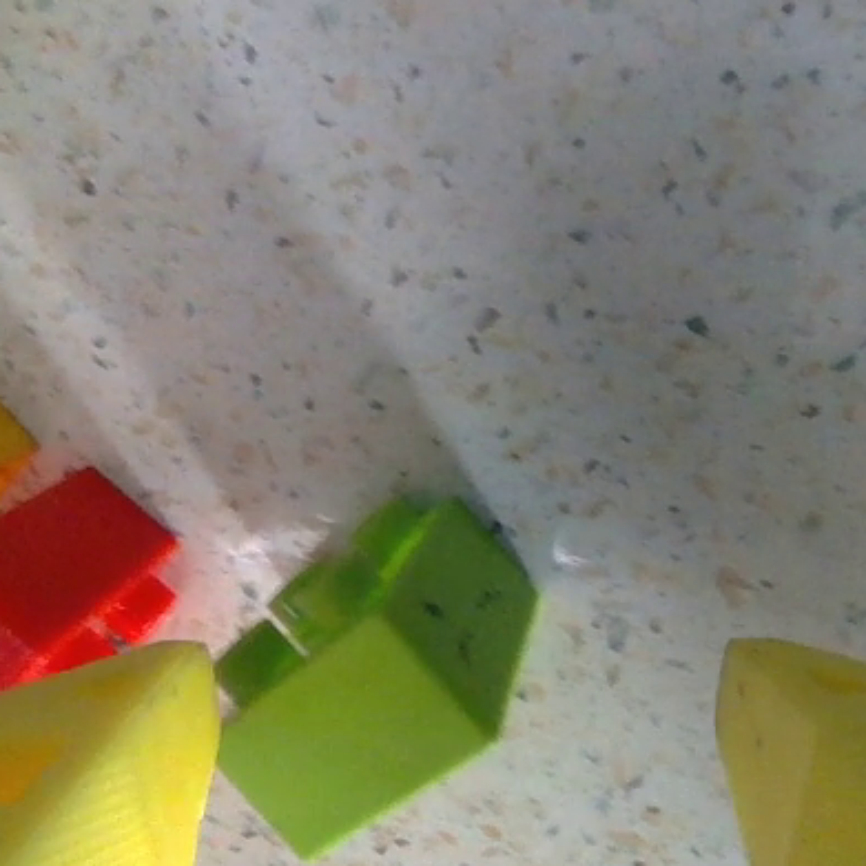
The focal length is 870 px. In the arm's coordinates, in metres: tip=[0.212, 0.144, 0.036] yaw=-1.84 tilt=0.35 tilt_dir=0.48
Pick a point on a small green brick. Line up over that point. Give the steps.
Small green brick: at (384, 687)
Where the gripper would land: (473, 668)
Error right in the picture ≈ -0.010 m
Error up in the picture ≈ -0.002 m
Picture right, in the arm's axes = (cos(yaw), sin(yaw)) = (cos(-1.84), sin(-1.84)) = (-0.266, -0.964)
Picture up, in the arm's axes = (-sin(yaw), cos(yaw)) = (0.964, -0.266)
Move = error right × picture right + error up × picture up = -0.010 × (-0.266, -0.964) + (-0.002) × (0.964, -0.266) = (0.001, 0.010) m
Goal = tip + move = (0.212, 0.144) + (0.001, 0.010) = (0.213, 0.154) m
Distance to move = √(0.001² + 0.010²) = 0.010 m
Lined up before moving (within 0.02 m)? 0.010 < 0.02, so yes
